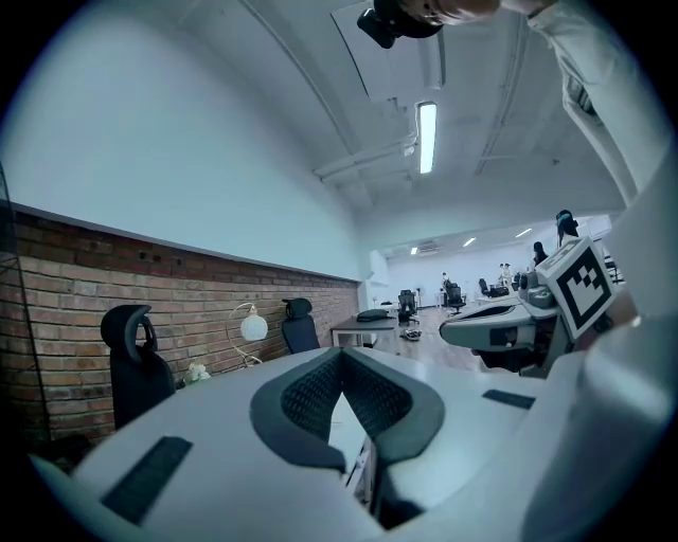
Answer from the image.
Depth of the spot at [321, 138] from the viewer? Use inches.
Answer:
66.6 inches.
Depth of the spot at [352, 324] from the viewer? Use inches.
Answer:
81.8 inches.
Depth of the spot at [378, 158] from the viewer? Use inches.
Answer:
67.4 inches.
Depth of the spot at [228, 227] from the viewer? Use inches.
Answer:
31.0 inches.
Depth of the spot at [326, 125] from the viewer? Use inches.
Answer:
59.5 inches.
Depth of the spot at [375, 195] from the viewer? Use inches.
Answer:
127.2 inches.
